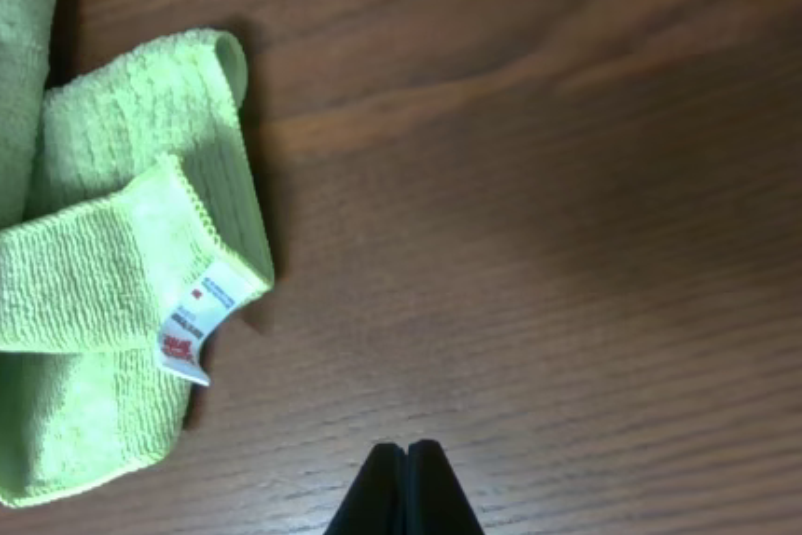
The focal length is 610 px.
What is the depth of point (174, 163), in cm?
17.7
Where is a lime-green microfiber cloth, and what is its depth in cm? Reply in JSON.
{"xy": [32, 280], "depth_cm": 18.6}
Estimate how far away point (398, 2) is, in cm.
20.8
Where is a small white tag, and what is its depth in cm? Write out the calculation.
Position in the image: (219, 291)
Edge pixels: (176, 373), (229, 264)
Apparent size = sqrt((229 - 176)^2 + (373 - 264)^2) = 121 px
Physical size: about 3.6 cm
Distance = focal length * physical size / apparent size = 610 * 3.6 / 121 = 18.1 cm
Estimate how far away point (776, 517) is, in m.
0.171
